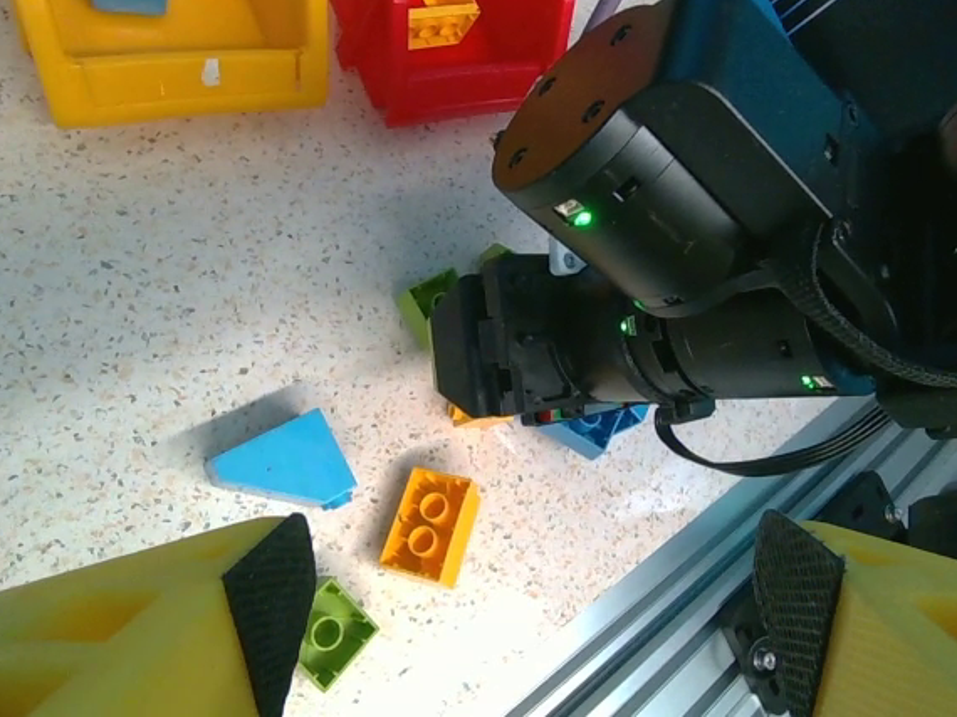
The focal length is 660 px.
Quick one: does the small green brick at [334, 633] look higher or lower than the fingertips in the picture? lower
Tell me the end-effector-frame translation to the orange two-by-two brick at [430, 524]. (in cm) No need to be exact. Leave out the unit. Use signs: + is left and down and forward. [5, 16, 16]
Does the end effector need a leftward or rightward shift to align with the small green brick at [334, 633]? left
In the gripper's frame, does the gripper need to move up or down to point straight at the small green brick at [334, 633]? down
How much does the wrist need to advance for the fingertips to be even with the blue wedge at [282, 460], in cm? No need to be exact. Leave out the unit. 14
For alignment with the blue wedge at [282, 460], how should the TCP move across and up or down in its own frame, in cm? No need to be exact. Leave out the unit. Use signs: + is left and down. [11, 11]
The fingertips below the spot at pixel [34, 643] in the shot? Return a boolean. false
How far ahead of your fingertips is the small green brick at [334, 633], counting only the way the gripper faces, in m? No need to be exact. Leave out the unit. 0.11
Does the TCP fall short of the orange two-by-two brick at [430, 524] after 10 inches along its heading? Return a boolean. false
